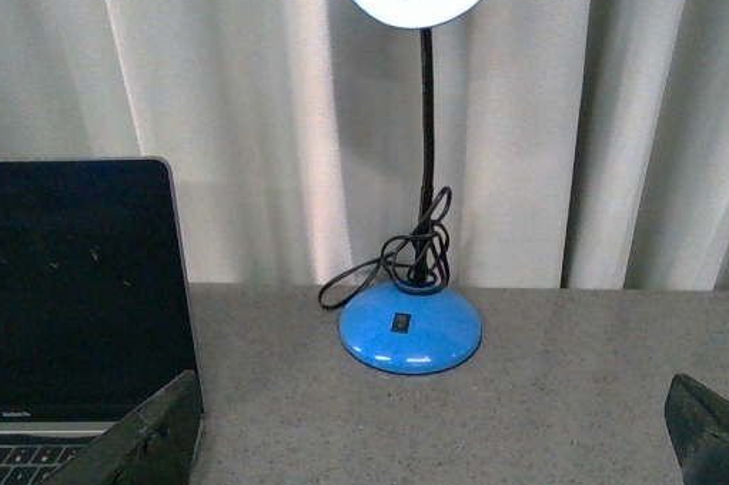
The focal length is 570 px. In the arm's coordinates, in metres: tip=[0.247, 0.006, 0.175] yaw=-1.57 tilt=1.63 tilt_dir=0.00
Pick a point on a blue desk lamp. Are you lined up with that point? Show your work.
Blue desk lamp: pixel (411, 325)
Going straight down, the gripper lands: below the image
Error right in the image ≈ 0.018 m
Error up in the image ≈ 0.363 m
Image right, in the arm's axes = (cos(yaw), sin(yaw)) = (cos(-1.57), sin(-1.57)) = (0.001, -1.000)
Image up, in the arm's axes = (-sin(yaw), cos(yaw)) = (1.000, 0.001)
Move = error right × image right + error up × image up = 0.018 × (0.001, -1.000) + 0.363 × (1.000, 0.001) = (0.363, -0.018) m
Target = tip + move = (0.247, 0.006) + (0.363, -0.018) = (0.610, -0.012) m
Length of the move = √(0.363² + (-0.018)²) = 0.363 m
Lined up (within 0.02 m)? 0.363 ≥ 0.02, so no
